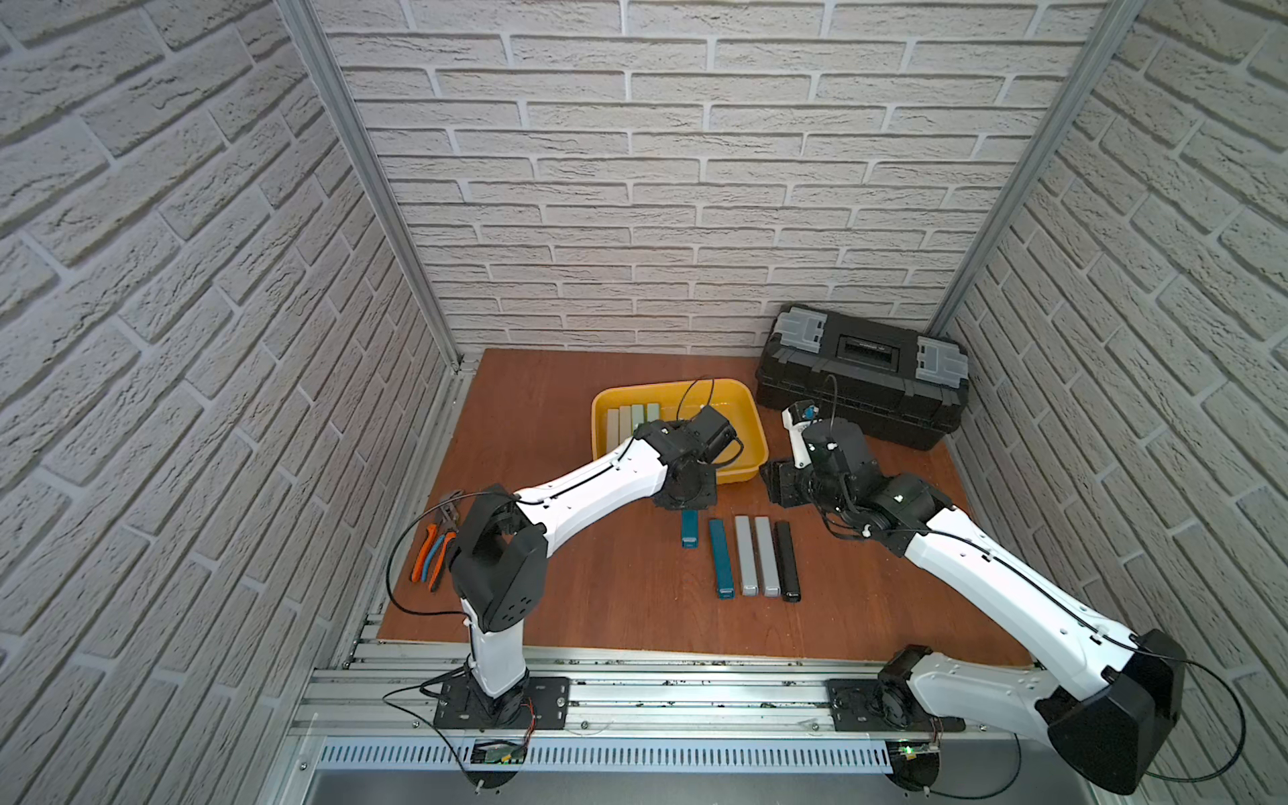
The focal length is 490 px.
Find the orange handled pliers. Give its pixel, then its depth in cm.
(432, 530), 91.9 cm
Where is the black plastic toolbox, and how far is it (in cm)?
(891, 384), 96.4 cm
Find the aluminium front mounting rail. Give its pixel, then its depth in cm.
(384, 695), 65.8 cm
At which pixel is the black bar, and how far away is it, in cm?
(790, 587), 85.8 cm
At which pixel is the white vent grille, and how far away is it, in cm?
(849, 757), 71.9 cm
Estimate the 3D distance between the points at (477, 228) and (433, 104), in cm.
23.1
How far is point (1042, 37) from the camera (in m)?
0.741
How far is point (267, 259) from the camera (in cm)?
66.8
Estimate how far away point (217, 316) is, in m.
0.591
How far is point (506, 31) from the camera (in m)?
0.737
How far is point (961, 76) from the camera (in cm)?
78.2
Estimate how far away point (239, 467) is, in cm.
62.9
